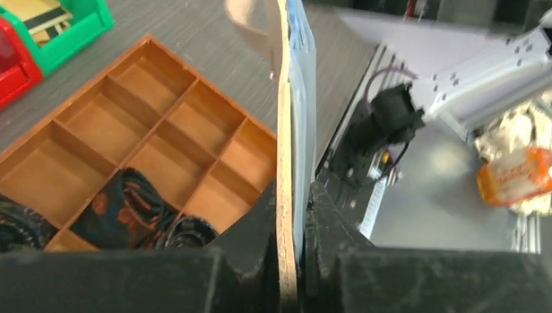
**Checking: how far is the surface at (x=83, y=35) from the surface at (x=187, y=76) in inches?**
5.2

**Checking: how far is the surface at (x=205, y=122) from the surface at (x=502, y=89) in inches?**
26.8

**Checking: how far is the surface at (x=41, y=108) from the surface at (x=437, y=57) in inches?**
30.3

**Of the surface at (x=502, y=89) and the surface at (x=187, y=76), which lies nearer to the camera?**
surface at (x=187, y=76)

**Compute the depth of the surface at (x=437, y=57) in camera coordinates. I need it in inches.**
33.5

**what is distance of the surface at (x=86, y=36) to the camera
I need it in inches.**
19.0

